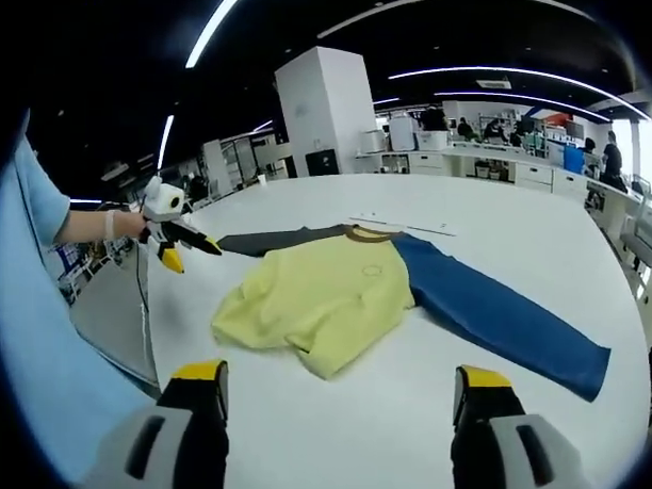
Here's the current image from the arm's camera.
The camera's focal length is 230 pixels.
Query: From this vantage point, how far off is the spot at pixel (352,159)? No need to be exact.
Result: 2.9 metres
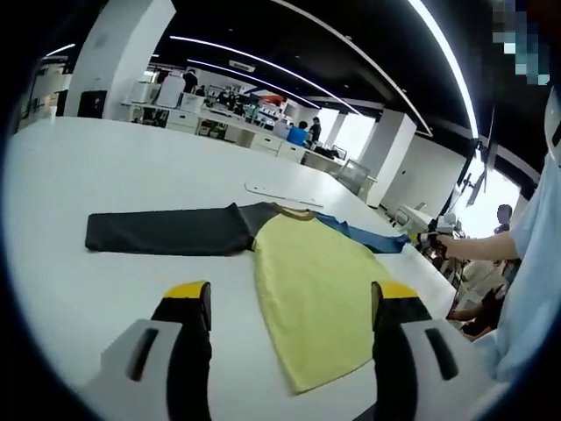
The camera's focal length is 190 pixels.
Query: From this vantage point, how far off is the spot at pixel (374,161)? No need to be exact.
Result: 4.1 metres
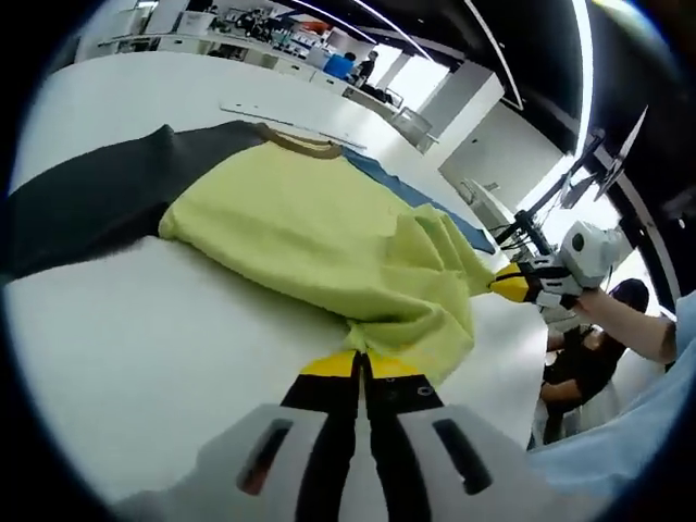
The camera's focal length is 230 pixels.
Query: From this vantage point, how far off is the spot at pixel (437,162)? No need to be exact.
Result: 4.1 metres
